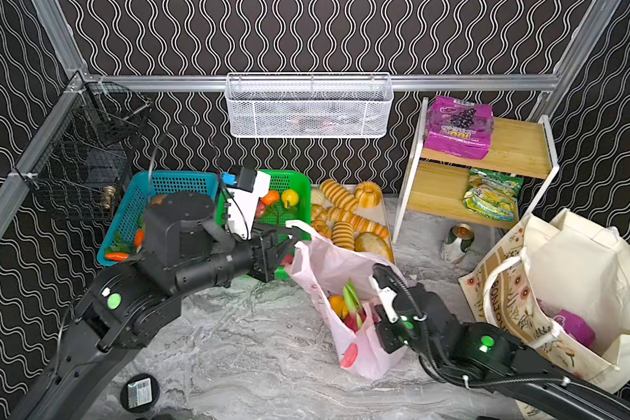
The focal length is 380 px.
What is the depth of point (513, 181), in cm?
101.9
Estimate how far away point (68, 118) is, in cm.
84.6
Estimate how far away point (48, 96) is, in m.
0.83
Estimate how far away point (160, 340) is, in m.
0.93
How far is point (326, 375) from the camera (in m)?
0.87
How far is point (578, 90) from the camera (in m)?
0.91
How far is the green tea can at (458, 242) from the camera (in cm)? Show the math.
Edge pixels: (448, 261), (467, 223)
True size ≈ 11.5 cm
Size in pixels = √((467 - 448)² + (261 - 223)²) = 42 px
Depth = focal length × true size / size in pixels = 380 × 11.5 / 42 = 104.0 cm
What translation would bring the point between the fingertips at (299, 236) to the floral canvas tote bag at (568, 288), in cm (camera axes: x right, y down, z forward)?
59.2, 11.5, 26.3
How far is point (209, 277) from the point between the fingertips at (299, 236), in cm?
16.4
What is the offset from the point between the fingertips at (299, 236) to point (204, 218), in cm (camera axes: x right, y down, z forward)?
-9.9, -1.8, -17.6
